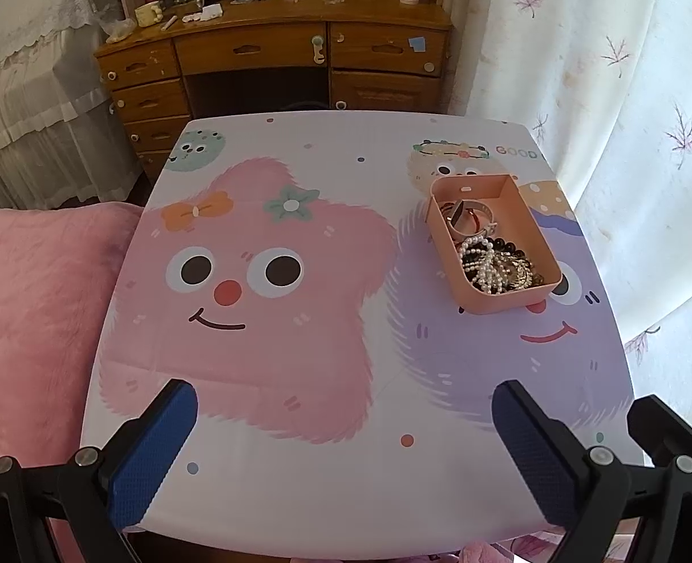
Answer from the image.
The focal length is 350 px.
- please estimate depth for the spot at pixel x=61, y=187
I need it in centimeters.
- 121.7 cm.
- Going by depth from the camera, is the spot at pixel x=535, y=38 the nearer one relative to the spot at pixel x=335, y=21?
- Yes.
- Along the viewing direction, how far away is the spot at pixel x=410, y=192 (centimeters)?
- 48.8 cm.
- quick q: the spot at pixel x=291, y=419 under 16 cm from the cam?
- No.
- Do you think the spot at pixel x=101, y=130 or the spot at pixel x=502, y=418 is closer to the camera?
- The spot at pixel x=502, y=418.
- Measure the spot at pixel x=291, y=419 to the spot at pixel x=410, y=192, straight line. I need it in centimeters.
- 34.3 cm.
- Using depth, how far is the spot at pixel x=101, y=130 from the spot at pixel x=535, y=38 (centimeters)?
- 148.9 cm.
